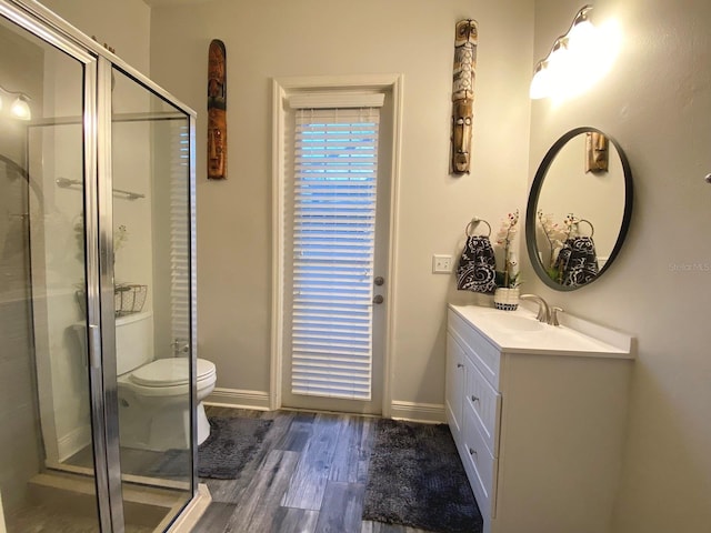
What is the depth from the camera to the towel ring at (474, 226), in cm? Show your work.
Opposite edges: (464, 229), (491, 229)
Physical span across the view: about 17.3 cm
Apparent span = 491 - 464 = 27 px
Focal length: about 300 px
Distance from the camera = focal length * physical span / apparent span = 300 * 17.3 / 27 = 192.2 cm
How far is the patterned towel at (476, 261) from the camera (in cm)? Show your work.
Opposite edges: (476, 235), (476, 292)
Physical span across the view: about 35.5 cm
Apparent span = 292 - 235 = 57 px
Distance from the camera = focal length * physical span / apparent span = 300 * 35.5 / 57 = 186.8 cm
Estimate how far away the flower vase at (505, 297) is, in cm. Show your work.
Opposite edges: (493, 298), (519, 298)
Physical span across the view: about 15.8 cm
Apparent span = 519 - 493 = 26 px
Distance from the camera = focal length * physical span / apparent span = 300 * 15.8 / 26 = 182.3 cm
